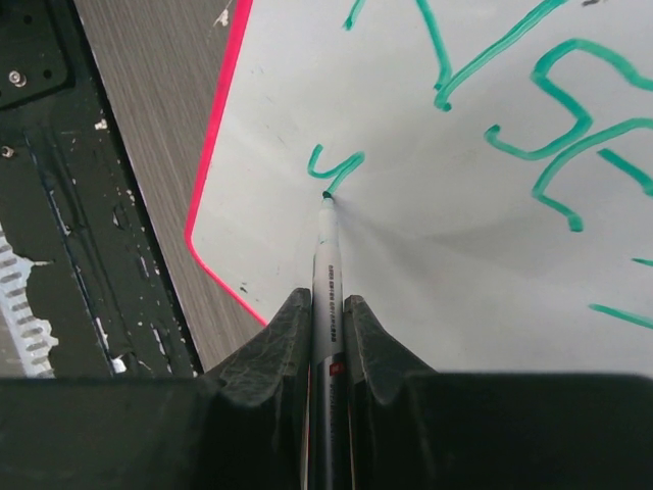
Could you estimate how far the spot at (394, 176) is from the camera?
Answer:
158 mm
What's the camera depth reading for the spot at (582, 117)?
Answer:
110 mm
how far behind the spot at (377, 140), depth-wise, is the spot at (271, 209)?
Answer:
62 mm
